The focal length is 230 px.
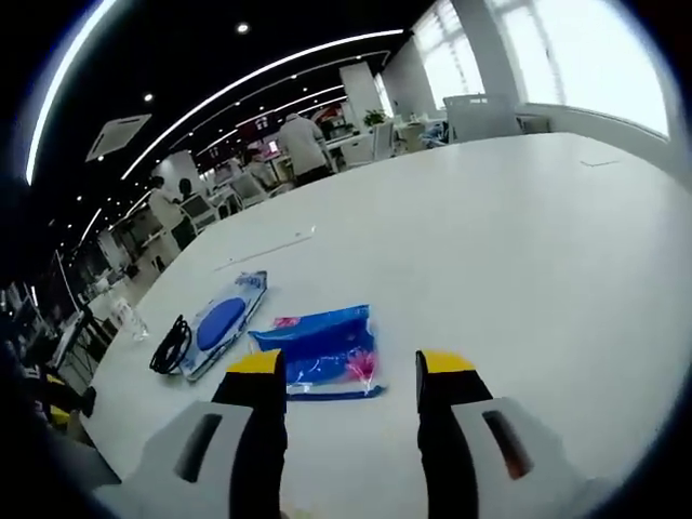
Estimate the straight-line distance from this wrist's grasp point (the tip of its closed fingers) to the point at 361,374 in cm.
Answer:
7.1

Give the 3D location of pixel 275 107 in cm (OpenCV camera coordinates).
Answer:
(-187.4, -371.2, 466.9)

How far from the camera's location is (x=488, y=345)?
16.5cm

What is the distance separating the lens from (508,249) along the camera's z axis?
0.252 m

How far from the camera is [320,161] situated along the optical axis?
2.444 meters

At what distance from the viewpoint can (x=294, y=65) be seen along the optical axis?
3526 mm

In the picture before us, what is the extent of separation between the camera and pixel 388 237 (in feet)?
1.233

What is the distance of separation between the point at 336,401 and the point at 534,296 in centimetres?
22.2

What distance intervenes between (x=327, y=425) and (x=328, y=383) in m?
0.041

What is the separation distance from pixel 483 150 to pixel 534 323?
0.784 meters

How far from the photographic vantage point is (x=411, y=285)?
0.264 metres

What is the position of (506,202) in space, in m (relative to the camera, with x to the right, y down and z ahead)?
(0.293, -0.098, 0.348)

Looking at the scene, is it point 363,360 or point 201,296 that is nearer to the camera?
point 363,360

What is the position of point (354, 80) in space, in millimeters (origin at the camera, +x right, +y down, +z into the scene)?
(100, -4115, 4248)

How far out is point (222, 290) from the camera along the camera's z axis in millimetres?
412

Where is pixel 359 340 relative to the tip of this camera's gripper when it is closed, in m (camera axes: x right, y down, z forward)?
(-0.003, 0.020, 0.068)

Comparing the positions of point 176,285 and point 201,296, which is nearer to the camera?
point 201,296

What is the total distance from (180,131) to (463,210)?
19.346 feet

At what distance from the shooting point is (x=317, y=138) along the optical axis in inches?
92.72

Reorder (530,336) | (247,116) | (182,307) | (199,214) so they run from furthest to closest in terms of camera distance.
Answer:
1. (247,116)
2. (199,214)
3. (182,307)
4. (530,336)

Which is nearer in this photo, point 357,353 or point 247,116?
point 357,353

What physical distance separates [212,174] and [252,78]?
7.707 ft

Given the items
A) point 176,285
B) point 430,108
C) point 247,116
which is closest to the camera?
point 176,285

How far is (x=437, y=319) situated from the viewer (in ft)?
0.692

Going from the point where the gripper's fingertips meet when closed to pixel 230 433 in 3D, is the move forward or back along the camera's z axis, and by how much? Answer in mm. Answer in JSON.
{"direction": "back", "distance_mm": 83}

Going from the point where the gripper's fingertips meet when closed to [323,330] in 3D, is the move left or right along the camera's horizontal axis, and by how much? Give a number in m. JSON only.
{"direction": "left", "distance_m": 0.035}

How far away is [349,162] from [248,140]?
1.458 metres
